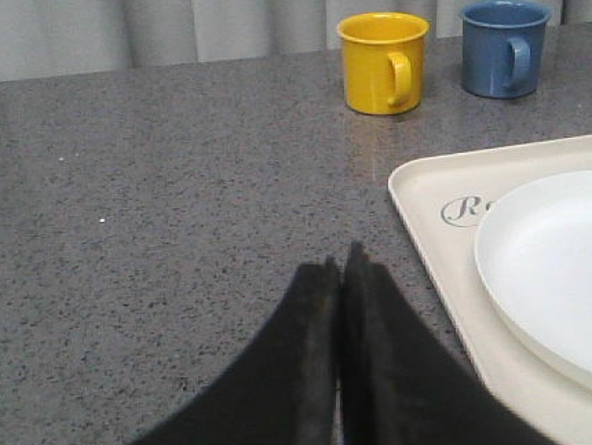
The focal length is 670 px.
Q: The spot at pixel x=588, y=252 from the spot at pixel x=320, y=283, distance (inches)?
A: 12.5 inches
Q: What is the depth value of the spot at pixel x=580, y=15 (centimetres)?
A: 74.8 centimetres
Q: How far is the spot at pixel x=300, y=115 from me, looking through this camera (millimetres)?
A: 582 millimetres
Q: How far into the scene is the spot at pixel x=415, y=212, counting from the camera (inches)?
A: 17.2 inches
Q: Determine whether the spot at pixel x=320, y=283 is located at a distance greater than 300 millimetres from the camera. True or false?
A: False
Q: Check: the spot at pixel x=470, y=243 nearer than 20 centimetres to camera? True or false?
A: False
